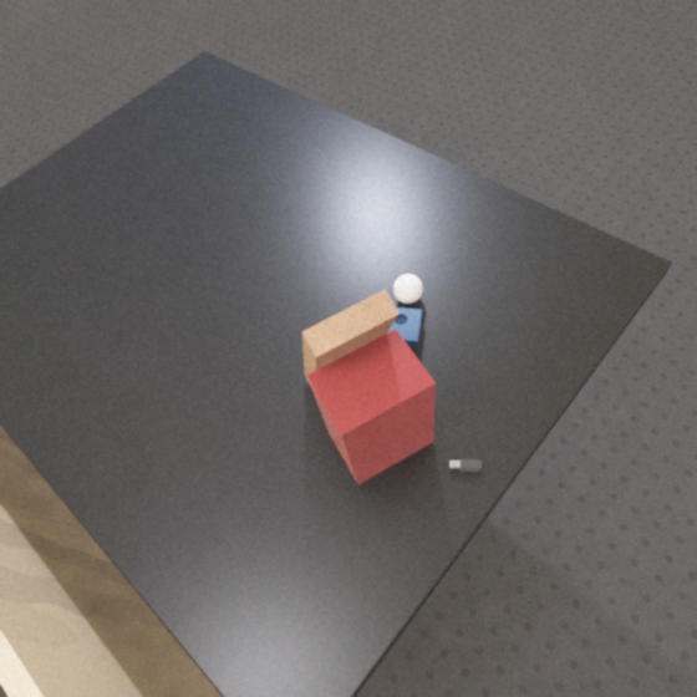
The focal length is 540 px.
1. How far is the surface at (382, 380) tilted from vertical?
90 degrees
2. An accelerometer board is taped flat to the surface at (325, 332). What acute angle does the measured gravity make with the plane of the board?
67 degrees
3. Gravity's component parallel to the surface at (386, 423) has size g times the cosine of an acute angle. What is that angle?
0 degrees
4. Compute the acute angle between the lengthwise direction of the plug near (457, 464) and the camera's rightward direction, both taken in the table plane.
4 degrees
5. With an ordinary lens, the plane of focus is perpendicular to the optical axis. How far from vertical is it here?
58 degrees
